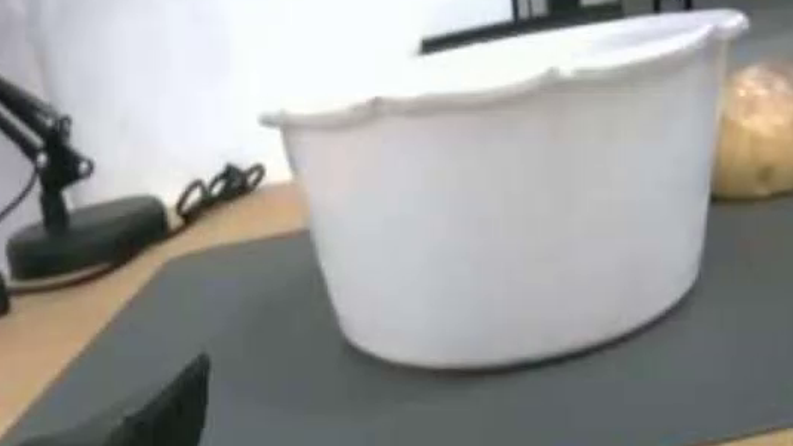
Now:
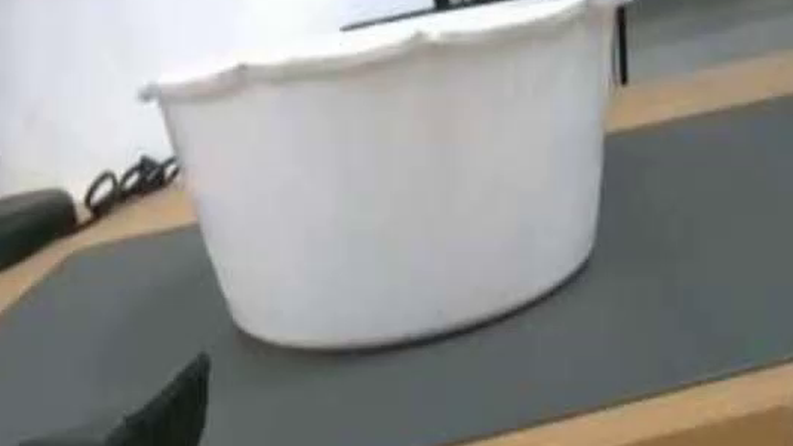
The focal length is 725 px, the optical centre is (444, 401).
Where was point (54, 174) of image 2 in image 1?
[145, 180]
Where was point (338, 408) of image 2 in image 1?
[455, 429]
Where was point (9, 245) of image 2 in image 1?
[108, 250]
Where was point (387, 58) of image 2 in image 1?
[518, 94]
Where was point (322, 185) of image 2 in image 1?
[444, 214]
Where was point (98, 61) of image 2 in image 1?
[188, 72]
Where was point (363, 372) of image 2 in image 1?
[476, 394]
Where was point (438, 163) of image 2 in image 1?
[557, 194]
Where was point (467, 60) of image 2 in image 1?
[591, 95]
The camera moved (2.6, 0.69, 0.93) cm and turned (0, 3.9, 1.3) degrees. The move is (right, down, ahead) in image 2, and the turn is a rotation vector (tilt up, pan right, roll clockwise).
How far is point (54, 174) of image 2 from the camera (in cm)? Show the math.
Match in image 1: (145, 180)
Lens distortion: small, but non-square pixels can throw off triangulation
Depth ≈ 81.1 cm
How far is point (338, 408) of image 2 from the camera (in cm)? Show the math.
Match in image 1: (455, 429)
Lens distortion: small
Corrected for the turn = (455, 429) rotated by (0, -3.9, -1.3) degrees = (406, 429)
Parallax in x = 406 - 338 = 68 px
Pixels from centre = 406 - 444 = -38 px
Depth = (focal length · move right - pixels from centre · move ahead) / parallax = (725 · 2.6 - (-38) · 0.93) / 68 = (1885 - (-35.34)) / 68 = 1920.34 / 68 = 28.2 cm
